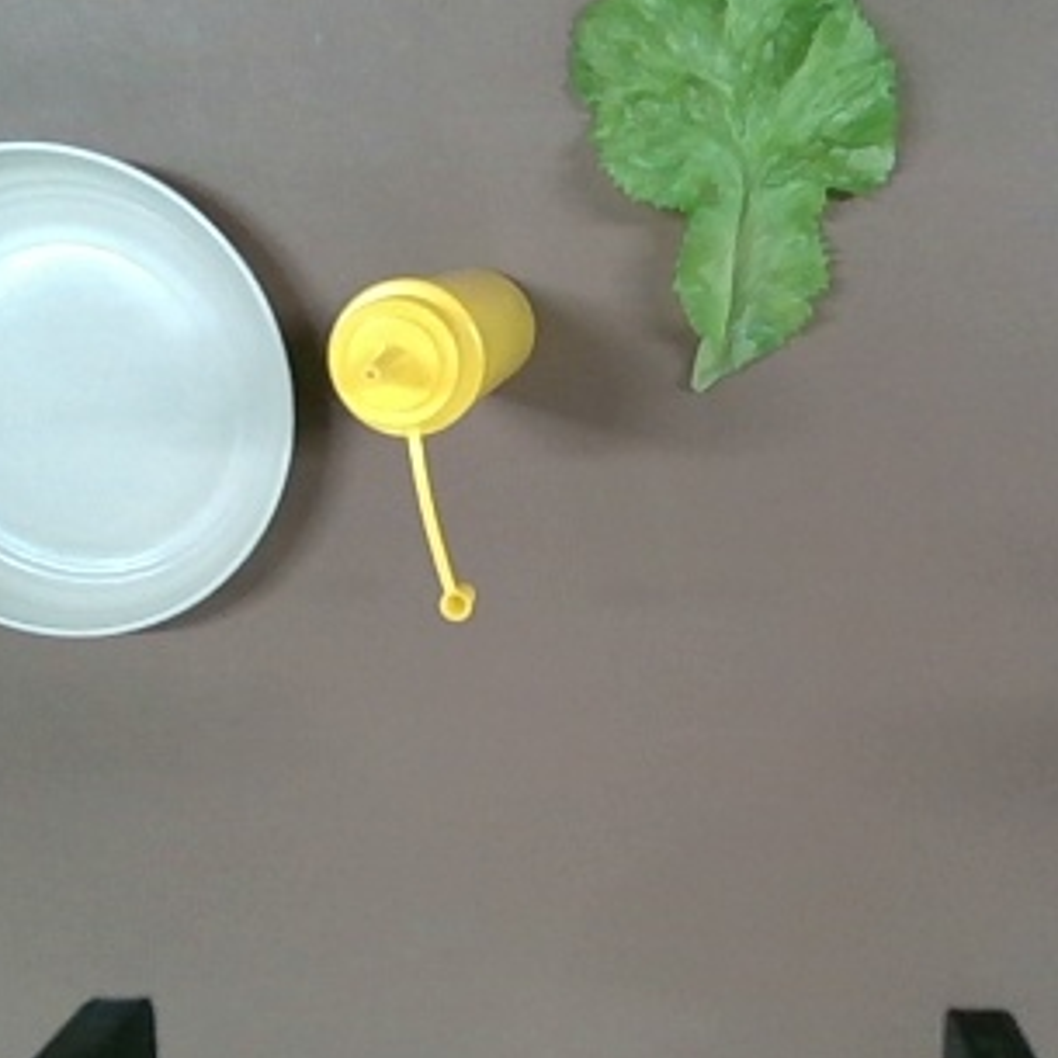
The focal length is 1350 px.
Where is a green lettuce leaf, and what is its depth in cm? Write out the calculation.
Pixel: (730, 67)
Edge pixels: (625, 191), (894, 79)
Apparent span = √((894 - 625)² + (191 - 79)²) = 291 px
Real span ≈ 10.5 cm
Distance from the camera = focal length × real span / apparent span = 1350 × 10.5 / 291 = 48.7 cm
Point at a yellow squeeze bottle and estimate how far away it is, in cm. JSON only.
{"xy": [421, 345], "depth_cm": 39.0}
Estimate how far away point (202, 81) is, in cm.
52.0
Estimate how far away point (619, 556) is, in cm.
55.6
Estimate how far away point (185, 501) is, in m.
0.552
